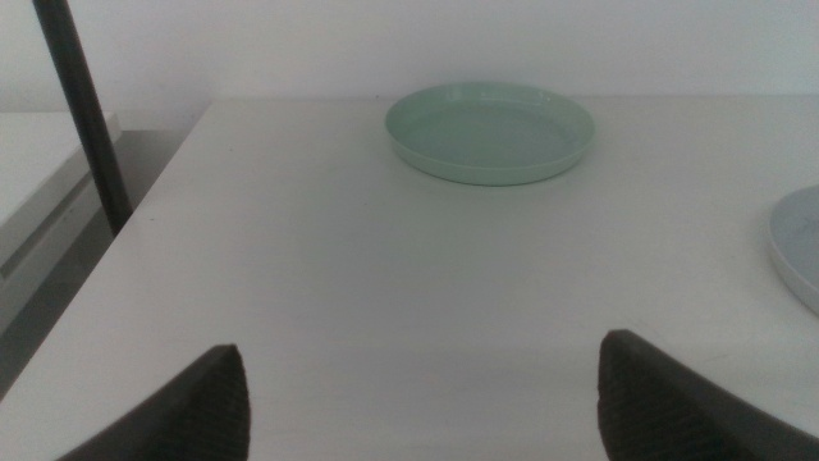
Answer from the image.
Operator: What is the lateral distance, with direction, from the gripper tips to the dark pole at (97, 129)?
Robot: From here, 22 cm to the left.
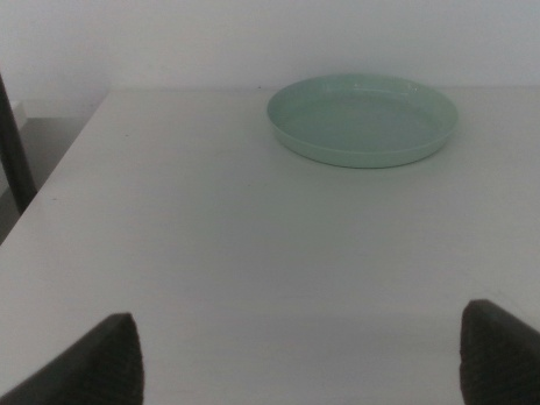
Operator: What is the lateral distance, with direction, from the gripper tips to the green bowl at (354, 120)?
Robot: From here, 7 cm to the right.
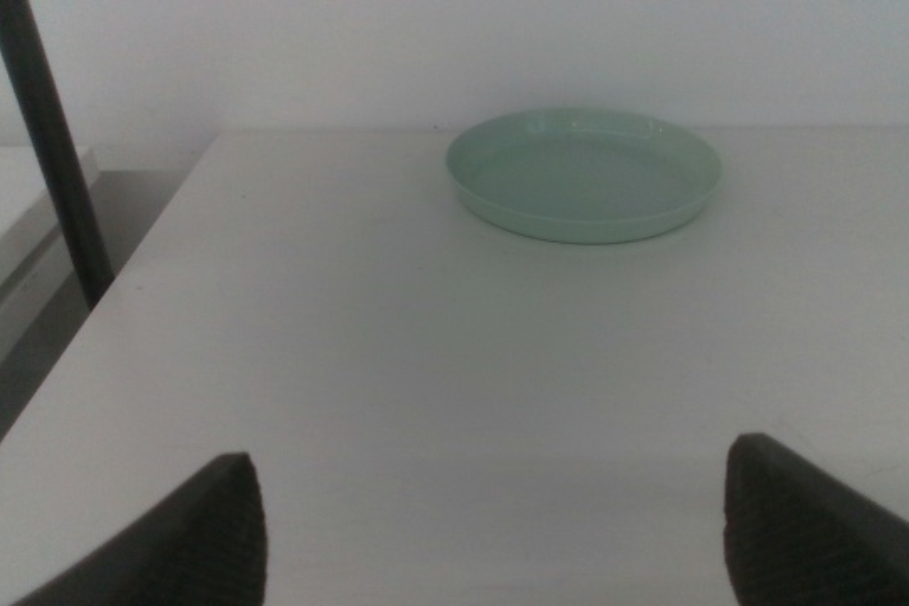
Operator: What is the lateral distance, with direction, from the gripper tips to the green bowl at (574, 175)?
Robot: From here, 7 cm to the right.
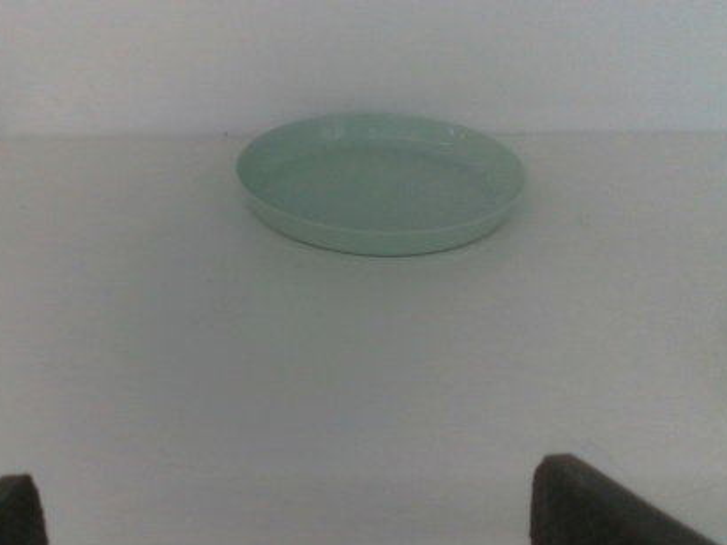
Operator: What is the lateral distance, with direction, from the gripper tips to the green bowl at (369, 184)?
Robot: From here, 7 cm to the right.
